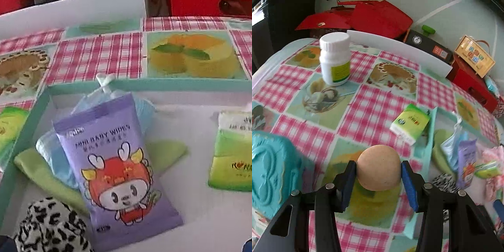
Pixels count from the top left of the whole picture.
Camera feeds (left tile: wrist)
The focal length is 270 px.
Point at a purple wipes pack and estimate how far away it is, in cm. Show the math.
Pixel: (116, 183)
Edge pixels: (77, 182), (149, 156)
Size in pixels = sqrt((149 - 77)^2 + (182 - 156)^2) = 77 px
Real size: about 5.1 cm
Depth = focal length * real size / size in pixels = 270 * 5.1 / 77 = 17.9 cm
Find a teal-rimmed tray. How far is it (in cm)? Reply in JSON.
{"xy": [17, 174], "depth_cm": 21.1}
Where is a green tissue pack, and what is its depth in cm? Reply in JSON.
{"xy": [247, 152], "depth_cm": 15.3}
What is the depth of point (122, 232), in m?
0.172
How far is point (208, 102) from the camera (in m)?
0.246
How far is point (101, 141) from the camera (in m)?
0.186
